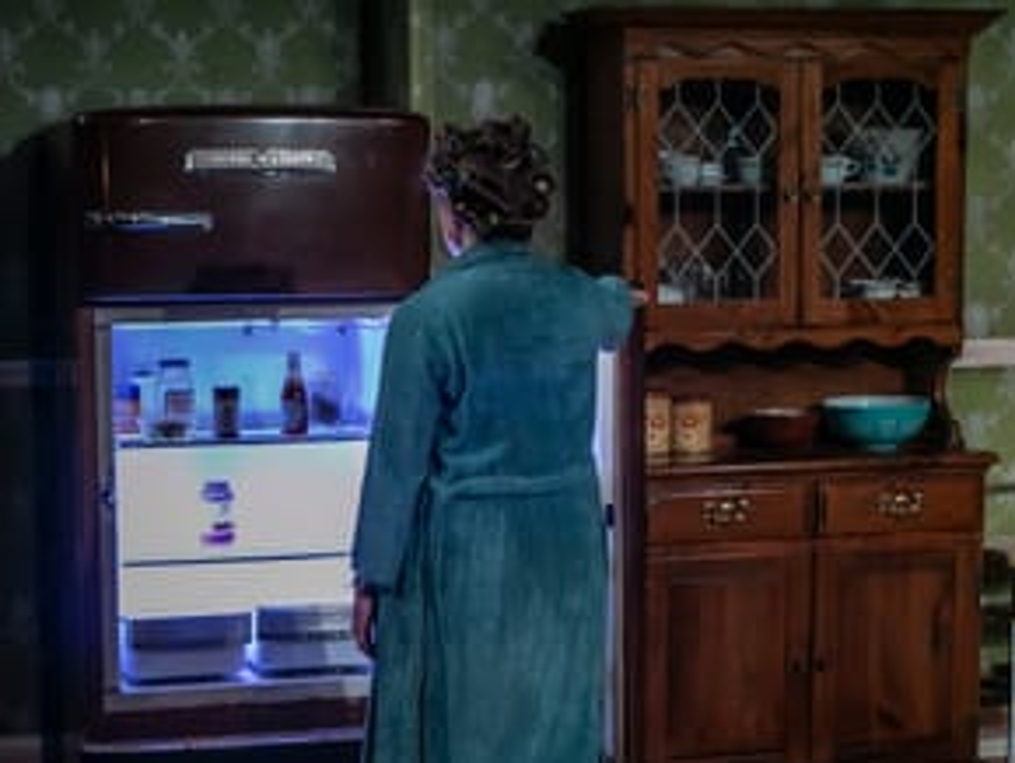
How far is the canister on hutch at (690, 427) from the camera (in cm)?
493.0
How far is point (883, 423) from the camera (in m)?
4.934
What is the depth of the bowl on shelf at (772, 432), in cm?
496.9
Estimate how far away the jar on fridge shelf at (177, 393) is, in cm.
457.4
